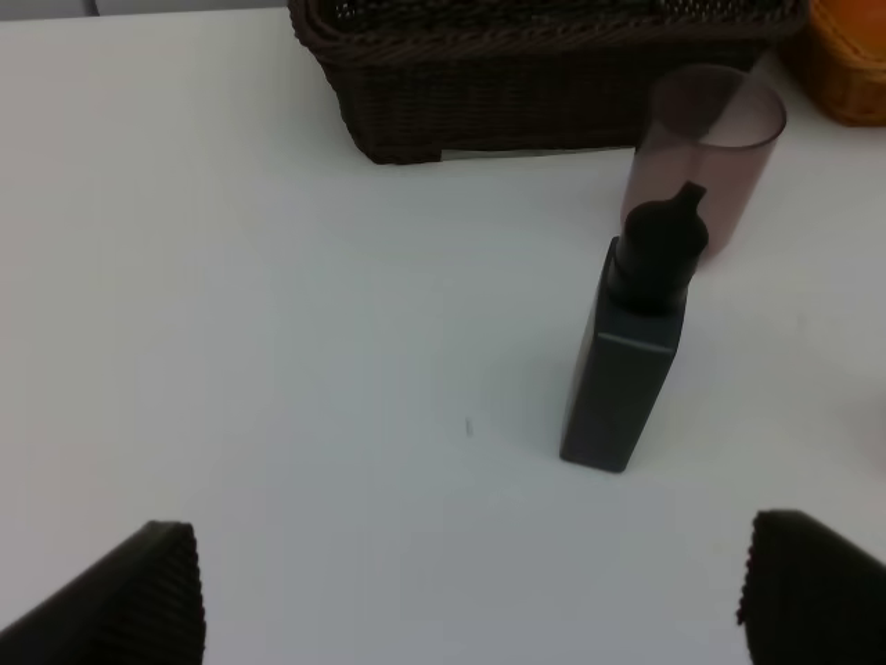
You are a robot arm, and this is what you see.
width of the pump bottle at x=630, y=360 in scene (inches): 1.4
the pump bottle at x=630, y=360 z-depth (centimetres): 33.4
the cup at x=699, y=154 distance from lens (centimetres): 42.4
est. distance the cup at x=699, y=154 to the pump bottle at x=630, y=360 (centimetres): 14.6
